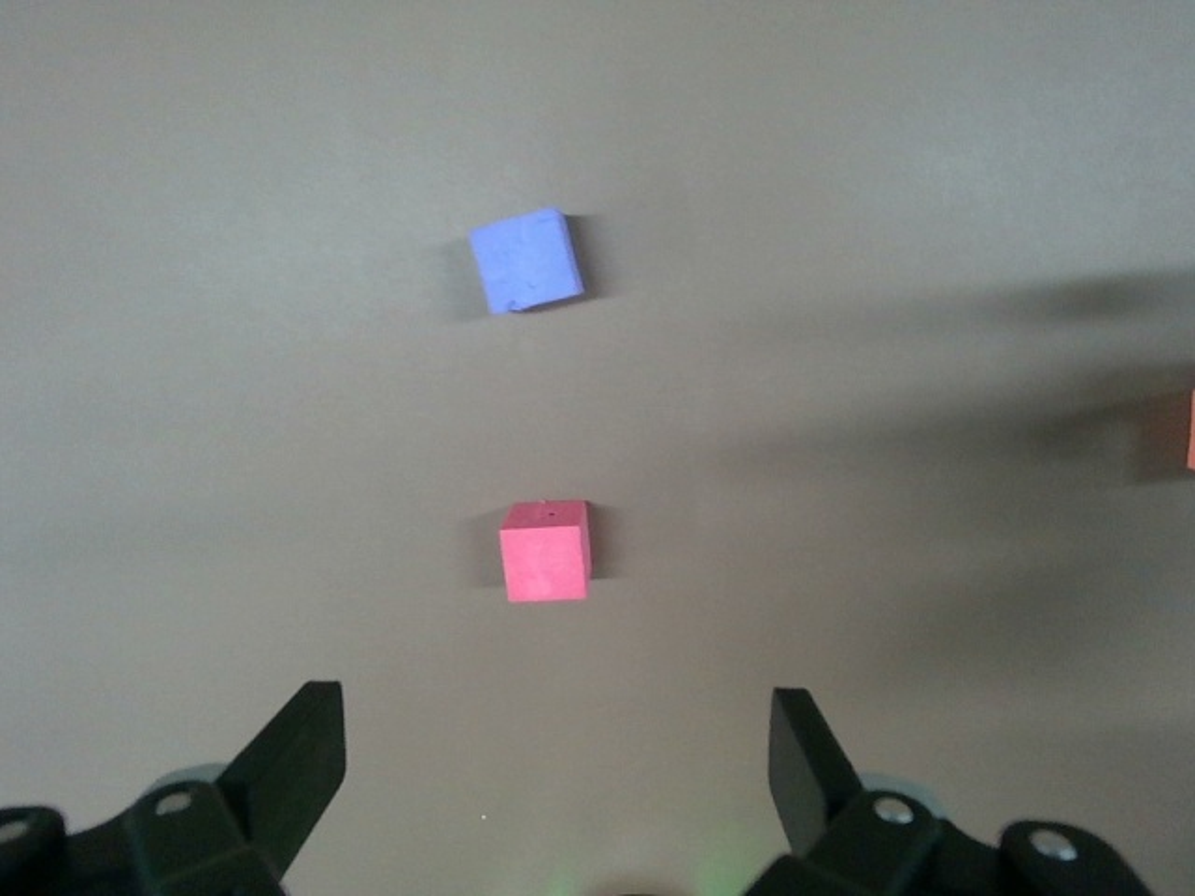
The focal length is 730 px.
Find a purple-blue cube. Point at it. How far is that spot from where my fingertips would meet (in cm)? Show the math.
Where the fingertips would meet: at (558, 729), depth ≈ 16.4 cm
Purple-blue cube: at (525, 252), depth ≈ 48.7 cm
Forward = object depth - fingertip depth = 48.7 - 16.4 = 32.3 cm
Right of the fingertips ≈ -4.2 cm
Down from the fingertips ≈ -19.9 cm
Straight-line distance = √(forward² + right² + down²) = √(32.3² + (-4.2)² + (-19.9)²) = 38.2 cm
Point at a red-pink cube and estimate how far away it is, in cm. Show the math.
Pixel: (546, 532)
Edges: (542, 503), (548, 600)
Size in the image = √((548 - 542)² + (600 - 503)²) = 97 px
Real size ≈ 7.6 cm
Depth = focal length · real size / size in the image = 730 · 7.6 / 97 = 57.2 cm
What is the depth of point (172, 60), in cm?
52.1
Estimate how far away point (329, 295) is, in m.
0.557
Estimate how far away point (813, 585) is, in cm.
59.6
